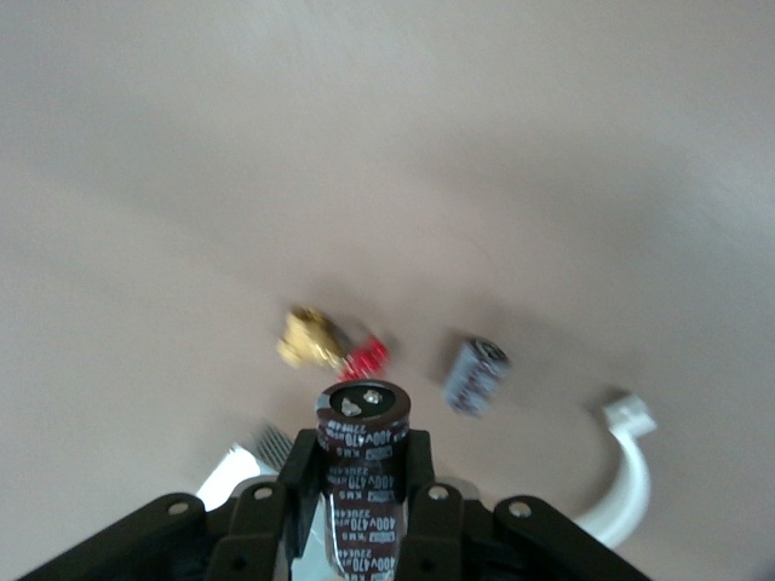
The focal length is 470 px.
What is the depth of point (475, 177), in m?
0.293
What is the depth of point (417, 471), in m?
0.131
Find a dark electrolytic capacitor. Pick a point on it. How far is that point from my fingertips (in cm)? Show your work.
Where the fingertips would meet: pixel (361, 473), depth ≈ 16.4 cm
Dark electrolytic capacitor: pixel (480, 368), depth ≈ 31.0 cm
Ahead = object depth - fingertip depth = 31.0 - 16.4 = 14.6 cm
Right of the fingertips ≈ 6.9 cm
Down from the fingertips ≈ -1.4 cm
Distance = √(ahead² + right² + down²) = √(14.6² + 6.9² + (-1.4)²) = 16.2 cm
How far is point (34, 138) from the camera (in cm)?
32.7
